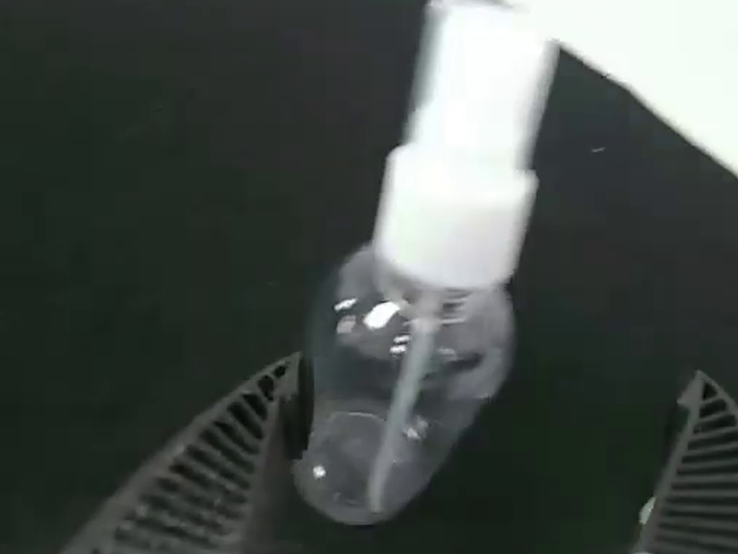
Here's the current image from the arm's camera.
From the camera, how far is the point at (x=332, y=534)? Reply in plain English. The camera is 187 millimetres from the point at (x=332, y=534).
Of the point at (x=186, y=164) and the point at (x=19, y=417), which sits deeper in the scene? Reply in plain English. The point at (x=186, y=164) is more distant.
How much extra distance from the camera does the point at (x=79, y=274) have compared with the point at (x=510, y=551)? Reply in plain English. Close to 32 millimetres.
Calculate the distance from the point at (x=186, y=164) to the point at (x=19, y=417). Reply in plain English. 104 millimetres
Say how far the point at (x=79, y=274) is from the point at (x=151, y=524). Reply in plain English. 151 millimetres
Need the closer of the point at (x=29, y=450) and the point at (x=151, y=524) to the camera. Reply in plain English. The point at (x=151, y=524).
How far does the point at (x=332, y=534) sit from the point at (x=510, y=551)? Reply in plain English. Roughly 51 millimetres.
